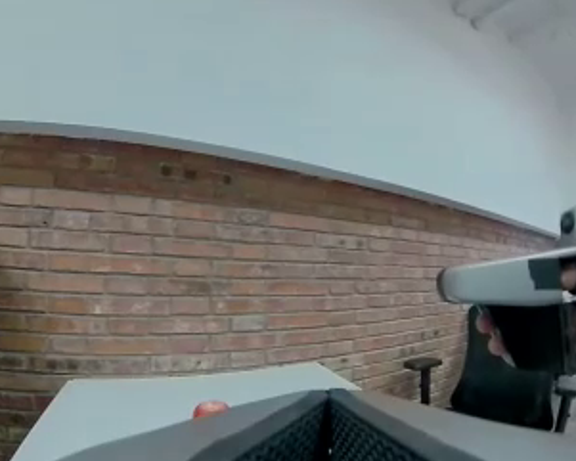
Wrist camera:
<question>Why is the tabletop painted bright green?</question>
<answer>The tabletop isn't green; it is white.</answer>
<question>Work out which of the surface at [395, 228] and the brick wall at [100, 274] is closer to the camera.</question>
<answer>For the surface at [395, 228] versus the brick wall at [100, 274], closer to the camera is the brick wall at [100, 274].</answer>
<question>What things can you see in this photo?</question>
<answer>Brick wall, white table, red object, black chair, gripper fingers, handheld device</answer>
<question>From this vantage point, how far off is the surface at [301, 109]?</question>
<answer>The estimated depth of the surface at [301, 109] from the camera is 90.2 centimetres.</answer>
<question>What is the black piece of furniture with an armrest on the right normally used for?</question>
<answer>Sitting on</answer>
<question>Find the distance between the table at [111, 417] and the camera.</question>
<answer>Looking through the camera, the table at [111, 417] is about 51.2 centimetres away.</answer>
